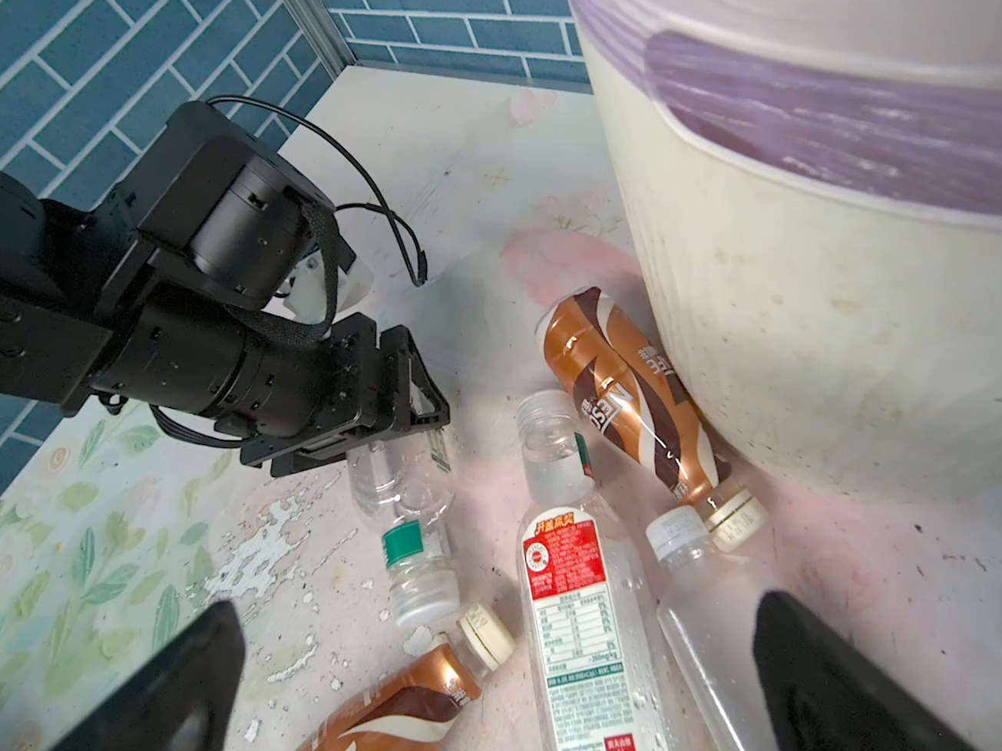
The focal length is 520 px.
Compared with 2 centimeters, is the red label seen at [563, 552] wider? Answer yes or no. Yes
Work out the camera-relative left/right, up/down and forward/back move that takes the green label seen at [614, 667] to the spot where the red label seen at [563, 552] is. Left: 2 centimeters, up: 4 centimeters and forward: 3 centimeters
